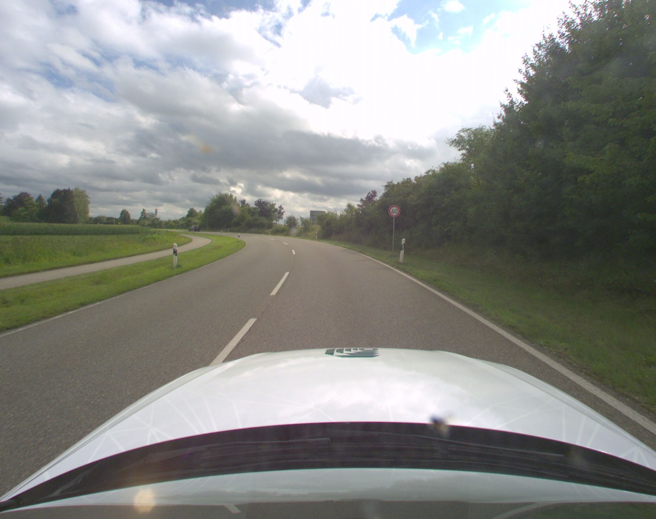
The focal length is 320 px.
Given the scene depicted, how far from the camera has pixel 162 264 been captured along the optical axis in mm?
15912

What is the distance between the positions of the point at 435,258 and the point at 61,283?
46.2 ft

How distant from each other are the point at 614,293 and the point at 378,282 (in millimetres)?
5325

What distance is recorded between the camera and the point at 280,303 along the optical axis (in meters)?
6.79

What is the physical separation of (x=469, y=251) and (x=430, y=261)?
5.88 ft

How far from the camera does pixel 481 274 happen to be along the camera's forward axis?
1087 cm

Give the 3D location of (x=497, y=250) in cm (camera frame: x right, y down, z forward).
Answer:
(679, -36, 1251)

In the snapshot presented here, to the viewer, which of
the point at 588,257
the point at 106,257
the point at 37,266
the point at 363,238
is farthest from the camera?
the point at 363,238

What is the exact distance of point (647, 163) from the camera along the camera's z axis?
5.54 meters

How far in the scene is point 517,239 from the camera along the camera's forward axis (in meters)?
11.5

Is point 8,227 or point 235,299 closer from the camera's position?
point 235,299

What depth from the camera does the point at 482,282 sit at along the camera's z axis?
29.8 feet

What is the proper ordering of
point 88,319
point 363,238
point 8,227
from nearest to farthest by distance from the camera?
point 88,319 → point 363,238 → point 8,227

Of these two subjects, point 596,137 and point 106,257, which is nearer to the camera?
point 596,137

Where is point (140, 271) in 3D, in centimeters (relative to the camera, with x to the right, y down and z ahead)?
(-733, 42, 1339)

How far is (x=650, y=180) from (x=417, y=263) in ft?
27.1

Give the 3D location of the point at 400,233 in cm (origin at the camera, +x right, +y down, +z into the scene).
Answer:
(502, -173, 2155)

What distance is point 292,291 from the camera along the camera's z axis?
8081mm

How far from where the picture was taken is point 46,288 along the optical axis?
32.7 ft

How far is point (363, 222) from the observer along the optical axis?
31954mm

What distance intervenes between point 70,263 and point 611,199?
68.9 ft

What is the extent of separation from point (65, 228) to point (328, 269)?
259 ft

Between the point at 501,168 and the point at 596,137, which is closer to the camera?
the point at 596,137
